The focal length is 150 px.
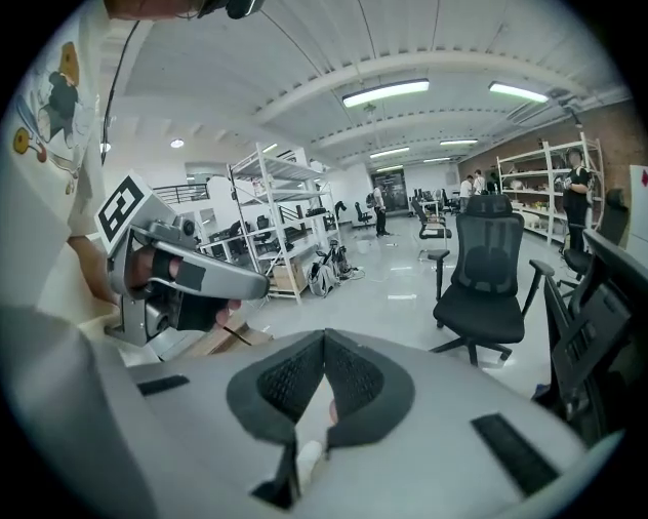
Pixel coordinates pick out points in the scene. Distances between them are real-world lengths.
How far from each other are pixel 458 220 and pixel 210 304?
5.017 feet

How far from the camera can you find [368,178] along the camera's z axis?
17.366 feet

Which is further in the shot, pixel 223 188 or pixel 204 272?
pixel 223 188

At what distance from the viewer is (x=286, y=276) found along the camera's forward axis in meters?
1.981

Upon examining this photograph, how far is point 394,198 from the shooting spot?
17.423ft

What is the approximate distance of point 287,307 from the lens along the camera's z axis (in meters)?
2.006

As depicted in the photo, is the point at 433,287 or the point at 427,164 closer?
the point at 433,287

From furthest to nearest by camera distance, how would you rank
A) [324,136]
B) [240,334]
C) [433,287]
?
1. [324,136]
2. [433,287]
3. [240,334]

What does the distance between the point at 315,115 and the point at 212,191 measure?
19.575ft

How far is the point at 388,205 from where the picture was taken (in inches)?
214.38

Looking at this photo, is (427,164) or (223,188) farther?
(223,188)

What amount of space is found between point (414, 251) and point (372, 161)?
4.210 metres

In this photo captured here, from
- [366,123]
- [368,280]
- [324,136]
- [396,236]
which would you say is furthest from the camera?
[396,236]

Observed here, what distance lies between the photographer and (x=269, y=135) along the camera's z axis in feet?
7.497

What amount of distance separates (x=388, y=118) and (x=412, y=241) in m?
3.095

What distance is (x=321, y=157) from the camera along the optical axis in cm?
421.2

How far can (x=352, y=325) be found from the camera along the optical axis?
4.782 feet

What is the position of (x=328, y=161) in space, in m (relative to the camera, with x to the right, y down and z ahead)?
(0.151, -3.282, 4.648)

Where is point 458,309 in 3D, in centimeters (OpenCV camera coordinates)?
(76.9, 29.0, 69.9)

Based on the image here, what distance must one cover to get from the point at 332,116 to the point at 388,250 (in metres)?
3.151

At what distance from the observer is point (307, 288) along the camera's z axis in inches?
95.00

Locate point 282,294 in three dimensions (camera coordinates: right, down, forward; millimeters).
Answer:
(-585, 501, 2120)

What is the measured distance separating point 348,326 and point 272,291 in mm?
1284
